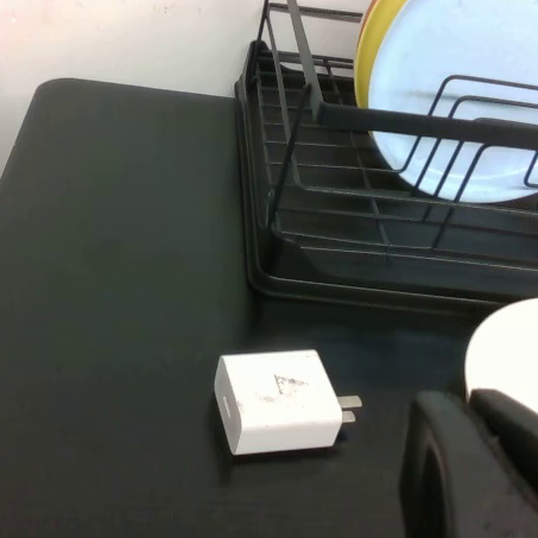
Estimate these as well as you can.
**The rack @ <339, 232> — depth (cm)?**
50.1

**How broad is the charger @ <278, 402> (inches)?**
2.4

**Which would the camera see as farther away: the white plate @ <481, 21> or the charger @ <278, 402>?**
white plate

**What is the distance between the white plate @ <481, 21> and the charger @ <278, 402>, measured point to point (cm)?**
29.0

